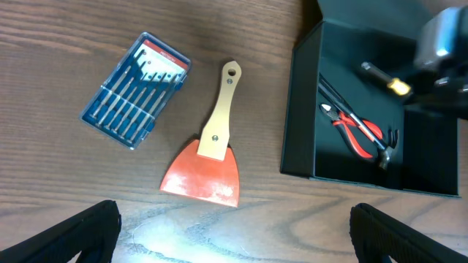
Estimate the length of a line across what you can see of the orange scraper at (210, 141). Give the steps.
Real span ≈ 17.6 cm
Endpoints: (198, 199), (229, 62)
Span in the image = √((229 − 198)² + (199 − 62)²) = 140 px
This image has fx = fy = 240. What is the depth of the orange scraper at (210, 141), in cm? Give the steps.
Distance from the camera = focal length × real span / span in the image = 240 × 17.6 / 140 = 30.2 cm
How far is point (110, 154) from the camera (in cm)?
27.9
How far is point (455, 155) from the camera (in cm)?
28.6
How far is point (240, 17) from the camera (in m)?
0.34
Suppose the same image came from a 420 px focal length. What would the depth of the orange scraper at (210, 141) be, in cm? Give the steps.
Distance from the camera = focal length × real span / span in the image = 420 × 17.6 / 140 = 52.8 cm
